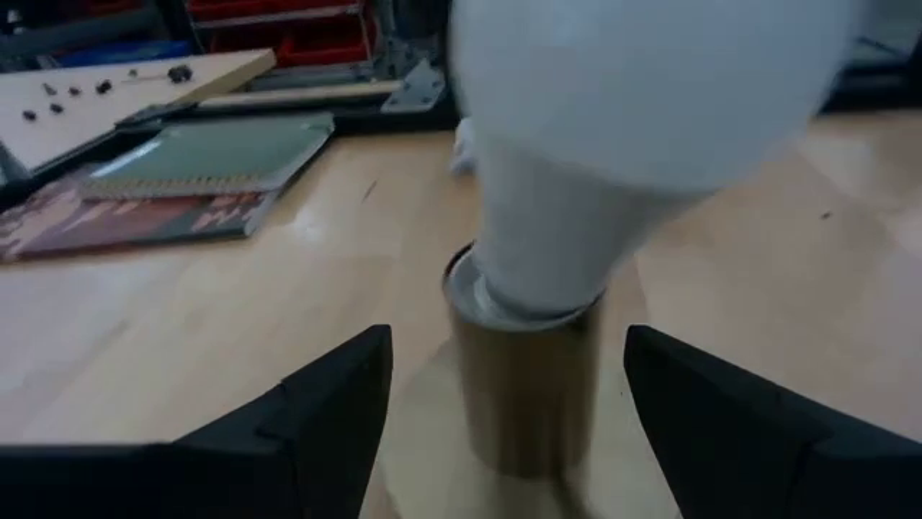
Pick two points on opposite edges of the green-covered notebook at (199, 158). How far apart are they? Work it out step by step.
Real size ~ 17.8 cm
Edges: (104, 166), (319, 149)
Size in pixels = sqrt((319 - 104)**2 + (166 - 149)**2) = 216 px
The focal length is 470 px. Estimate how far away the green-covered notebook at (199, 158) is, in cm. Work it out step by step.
Distance = focal length * real size / size in pixels = 470 * 17.8 / 216 = 38.7 cm
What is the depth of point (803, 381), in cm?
17.0
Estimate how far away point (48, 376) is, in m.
0.212
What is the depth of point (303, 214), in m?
0.314
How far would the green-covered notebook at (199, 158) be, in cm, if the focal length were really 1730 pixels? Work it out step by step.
Distance = focal length * real size / size in pixels = 1730 * 17.8 / 216 = 142.6 cm
